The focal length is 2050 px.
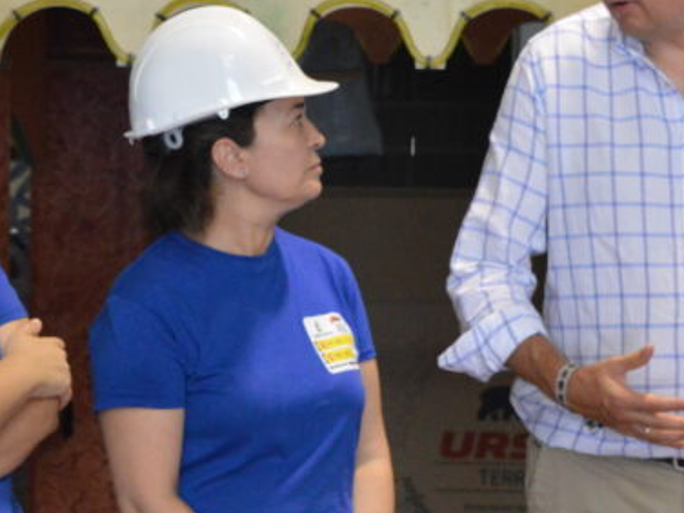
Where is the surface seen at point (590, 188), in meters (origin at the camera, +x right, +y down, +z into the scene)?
(0.40, -0.11, 3.36)

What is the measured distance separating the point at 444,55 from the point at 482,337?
608mm

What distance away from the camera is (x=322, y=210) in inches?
222

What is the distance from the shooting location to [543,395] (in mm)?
3406

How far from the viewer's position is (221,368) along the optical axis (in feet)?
9.62

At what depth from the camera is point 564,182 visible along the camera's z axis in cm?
338

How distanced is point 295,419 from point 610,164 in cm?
74

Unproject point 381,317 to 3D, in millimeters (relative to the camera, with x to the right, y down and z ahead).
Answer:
(107, 168, 5662)

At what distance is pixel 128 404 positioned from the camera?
290cm

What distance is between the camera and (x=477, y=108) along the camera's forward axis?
6.01 metres

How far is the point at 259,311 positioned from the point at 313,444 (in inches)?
8.2

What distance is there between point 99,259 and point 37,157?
0.31 m

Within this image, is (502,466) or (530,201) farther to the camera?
(502,466)

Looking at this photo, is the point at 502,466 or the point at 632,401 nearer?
the point at 632,401

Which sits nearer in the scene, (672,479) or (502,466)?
(672,479)

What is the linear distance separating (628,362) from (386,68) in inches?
115

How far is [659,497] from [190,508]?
2.67 ft

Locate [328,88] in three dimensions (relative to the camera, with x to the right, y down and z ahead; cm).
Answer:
(-2, -25, 310)

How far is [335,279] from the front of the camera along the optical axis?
3169 mm

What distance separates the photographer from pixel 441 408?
565 cm

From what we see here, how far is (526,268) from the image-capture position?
3.48m
